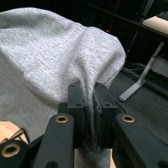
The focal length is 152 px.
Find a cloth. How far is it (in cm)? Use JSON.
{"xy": [31, 59], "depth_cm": 16.7}
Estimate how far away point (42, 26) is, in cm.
18.5
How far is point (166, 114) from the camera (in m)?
1.442
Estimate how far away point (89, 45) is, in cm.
13.9
